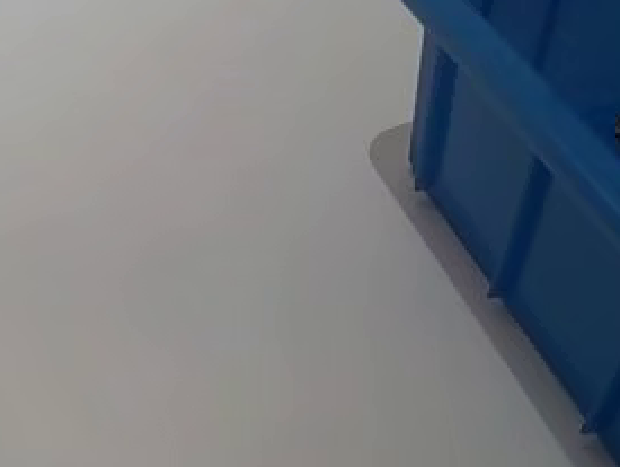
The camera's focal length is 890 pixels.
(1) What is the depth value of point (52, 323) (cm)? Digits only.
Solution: 24.0
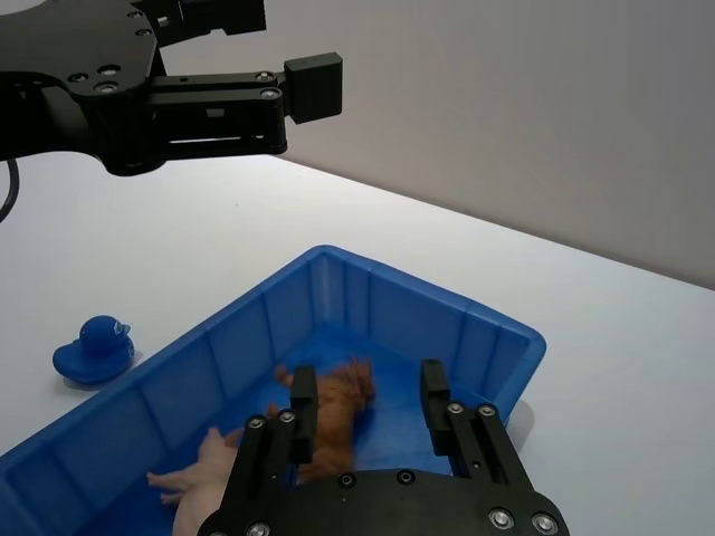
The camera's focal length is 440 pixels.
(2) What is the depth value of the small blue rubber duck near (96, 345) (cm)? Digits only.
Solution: 31.8
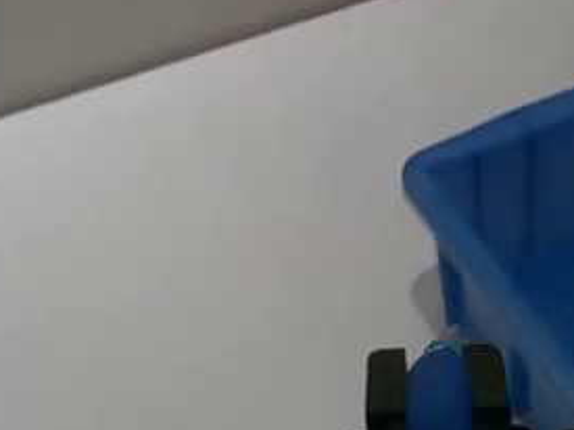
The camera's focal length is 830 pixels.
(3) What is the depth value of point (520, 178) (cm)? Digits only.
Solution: 30.3
